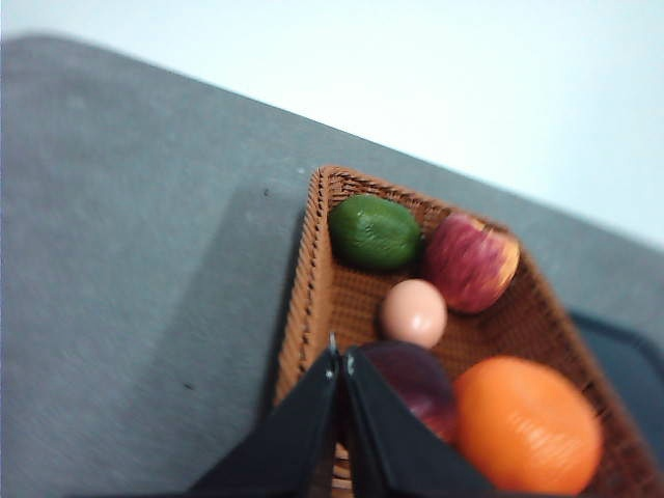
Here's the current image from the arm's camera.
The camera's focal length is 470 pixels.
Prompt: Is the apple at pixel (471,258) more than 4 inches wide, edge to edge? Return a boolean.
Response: false

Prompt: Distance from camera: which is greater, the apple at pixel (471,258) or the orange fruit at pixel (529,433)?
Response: The apple is further.

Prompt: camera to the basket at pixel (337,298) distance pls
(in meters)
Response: I'd say 0.345 meters.

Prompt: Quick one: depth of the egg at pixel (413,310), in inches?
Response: I'd estimate 11.9 inches.

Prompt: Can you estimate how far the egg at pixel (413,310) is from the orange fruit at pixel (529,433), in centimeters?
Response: Best guess: 10.2 centimeters.

